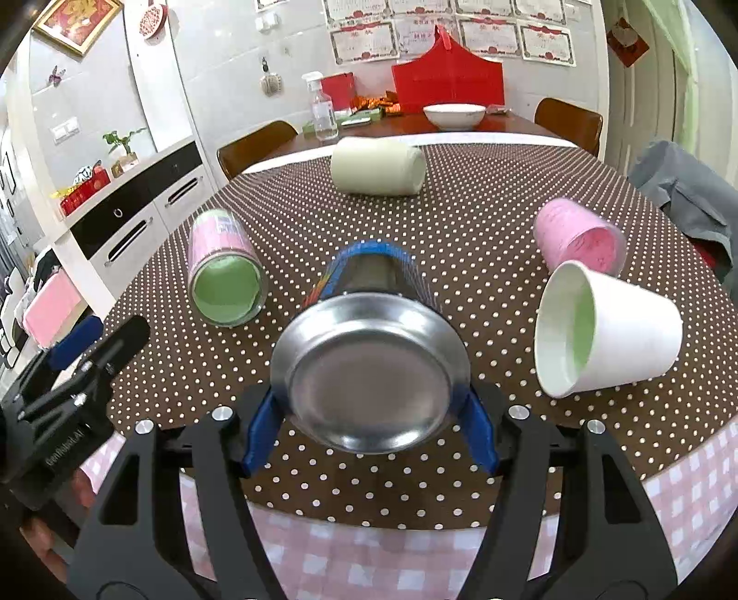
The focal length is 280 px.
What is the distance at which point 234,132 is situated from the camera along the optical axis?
1.179 m

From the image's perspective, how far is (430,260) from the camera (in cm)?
24.3

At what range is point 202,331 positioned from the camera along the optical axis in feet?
0.737

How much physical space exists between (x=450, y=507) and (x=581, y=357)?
0.120 metres

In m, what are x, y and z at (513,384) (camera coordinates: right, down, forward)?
(0.085, 0.058, 0.145)

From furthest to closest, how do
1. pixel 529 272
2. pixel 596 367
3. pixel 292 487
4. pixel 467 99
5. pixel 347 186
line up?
pixel 467 99 → pixel 347 186 → pixel 529 272 → pixel 292 487 → pixel 596 367

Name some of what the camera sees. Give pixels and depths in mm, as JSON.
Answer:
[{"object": "CoolTowel can", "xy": [369, 364], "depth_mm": 81}, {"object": "pink cup", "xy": [578, 237], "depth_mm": 150}, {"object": "cream cylinder", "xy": [377, 168], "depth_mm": 312}, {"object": "white foam cup", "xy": [608, 336], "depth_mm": 90}, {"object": "polka-dot tablecloth", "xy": [485, 217], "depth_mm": 284}]

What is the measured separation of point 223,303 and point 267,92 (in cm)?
127.6

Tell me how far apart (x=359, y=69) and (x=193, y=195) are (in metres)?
1.011

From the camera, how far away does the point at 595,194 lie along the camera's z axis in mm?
295

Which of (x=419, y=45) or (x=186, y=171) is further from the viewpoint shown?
(x=186, y=171)

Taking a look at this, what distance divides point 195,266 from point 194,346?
7.3 cm

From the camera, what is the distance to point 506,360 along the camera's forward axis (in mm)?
158

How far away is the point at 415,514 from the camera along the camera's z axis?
100mm

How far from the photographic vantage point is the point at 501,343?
169 millimetres

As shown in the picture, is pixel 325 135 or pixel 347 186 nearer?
pixel 347 186

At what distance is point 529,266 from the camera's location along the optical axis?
0.707 feet

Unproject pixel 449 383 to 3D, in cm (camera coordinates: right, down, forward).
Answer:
(2.4, 3.0, 8.2)
